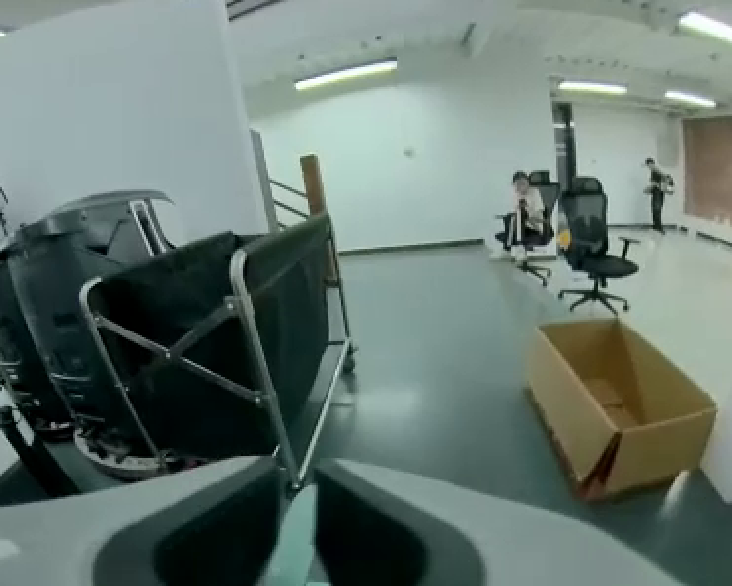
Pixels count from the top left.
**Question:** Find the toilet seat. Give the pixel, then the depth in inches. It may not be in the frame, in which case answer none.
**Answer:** none

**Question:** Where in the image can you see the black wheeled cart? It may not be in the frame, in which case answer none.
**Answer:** [198, 342]

